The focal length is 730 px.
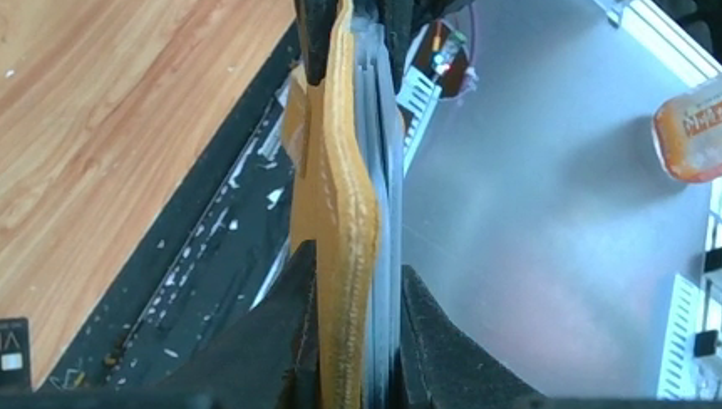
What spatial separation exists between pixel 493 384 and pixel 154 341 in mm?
437

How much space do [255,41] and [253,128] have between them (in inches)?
3.17

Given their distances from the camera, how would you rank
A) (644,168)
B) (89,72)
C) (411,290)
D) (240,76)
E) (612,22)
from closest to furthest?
1. (411,290)
2. (89,72)
3. (240,76)
4. (644,168)
5. (612,22)

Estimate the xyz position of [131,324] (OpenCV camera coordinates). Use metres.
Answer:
(-0.152, 0.079, 0.483)

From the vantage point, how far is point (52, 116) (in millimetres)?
498

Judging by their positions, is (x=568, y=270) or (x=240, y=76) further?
(x=568, y=270)

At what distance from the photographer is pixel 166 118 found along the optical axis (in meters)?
0.540

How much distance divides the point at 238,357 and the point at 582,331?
0.645 m

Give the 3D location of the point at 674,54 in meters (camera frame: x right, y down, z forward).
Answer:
(0.411, -0.197, 0.936)

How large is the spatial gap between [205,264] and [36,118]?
152 millimetres

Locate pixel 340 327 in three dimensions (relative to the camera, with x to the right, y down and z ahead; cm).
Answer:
(-0.3, 1.6, 9.3)

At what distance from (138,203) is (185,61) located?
4.94 inches

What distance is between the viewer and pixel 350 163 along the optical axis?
0.326 ft

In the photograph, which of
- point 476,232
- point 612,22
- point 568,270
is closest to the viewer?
point 476,232

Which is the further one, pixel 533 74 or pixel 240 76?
pixel 533 74

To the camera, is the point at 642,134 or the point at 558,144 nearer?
the point at 558,144

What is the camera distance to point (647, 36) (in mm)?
918

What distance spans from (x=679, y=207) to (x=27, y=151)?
686 mm

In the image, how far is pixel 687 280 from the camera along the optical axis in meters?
0.791

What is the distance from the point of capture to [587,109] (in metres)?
0.801

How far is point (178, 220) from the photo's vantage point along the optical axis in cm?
52.3

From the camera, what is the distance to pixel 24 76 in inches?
19.53

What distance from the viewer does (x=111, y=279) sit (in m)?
0.485
